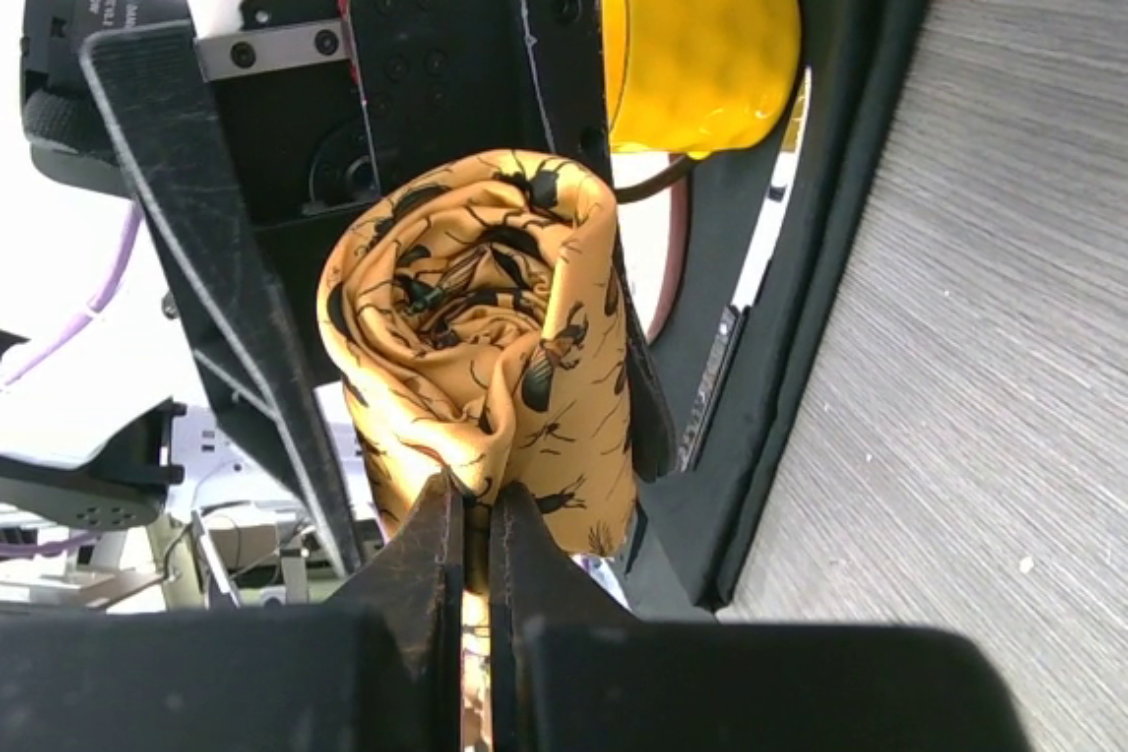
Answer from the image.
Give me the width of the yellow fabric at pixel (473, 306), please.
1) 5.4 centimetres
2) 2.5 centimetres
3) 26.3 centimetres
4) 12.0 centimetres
1) 5.4 centimetres

